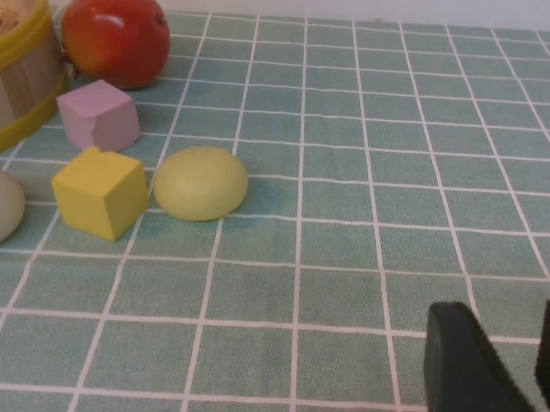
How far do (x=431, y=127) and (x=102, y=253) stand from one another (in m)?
0.266

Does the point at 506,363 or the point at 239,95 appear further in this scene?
the point at 239,95

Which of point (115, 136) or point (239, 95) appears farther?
point (239, 95)

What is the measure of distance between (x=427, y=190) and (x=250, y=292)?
0.149m

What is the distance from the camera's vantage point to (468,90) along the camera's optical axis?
46.0 cm

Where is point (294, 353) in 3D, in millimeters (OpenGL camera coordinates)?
(9, -73, -254)

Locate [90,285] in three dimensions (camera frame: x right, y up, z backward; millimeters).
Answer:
(-98, -43, -284)

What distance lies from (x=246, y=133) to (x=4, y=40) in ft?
0.546

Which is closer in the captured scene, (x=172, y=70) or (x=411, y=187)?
(x=411, y=187)

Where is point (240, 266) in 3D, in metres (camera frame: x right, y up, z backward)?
(-0.019, -0.034, -0.296)

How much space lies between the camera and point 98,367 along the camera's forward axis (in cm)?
24.7

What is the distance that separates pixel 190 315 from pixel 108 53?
21.9 centimetres

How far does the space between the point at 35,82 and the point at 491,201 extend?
1.069ft

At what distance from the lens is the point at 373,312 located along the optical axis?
0.274m

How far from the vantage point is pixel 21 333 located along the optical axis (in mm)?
260

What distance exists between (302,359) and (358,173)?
0.157 m

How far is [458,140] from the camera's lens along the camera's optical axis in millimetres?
400

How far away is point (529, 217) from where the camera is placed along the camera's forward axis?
0.335 meters

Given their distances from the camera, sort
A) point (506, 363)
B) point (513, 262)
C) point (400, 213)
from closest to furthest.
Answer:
point (506, 363), point (513, 262), point (400, 213)

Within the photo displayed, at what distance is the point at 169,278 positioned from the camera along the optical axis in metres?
0.288

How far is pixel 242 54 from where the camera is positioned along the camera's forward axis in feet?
1.633

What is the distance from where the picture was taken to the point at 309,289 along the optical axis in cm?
28.4

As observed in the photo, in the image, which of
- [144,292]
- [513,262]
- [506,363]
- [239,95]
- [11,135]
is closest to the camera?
[506,363]
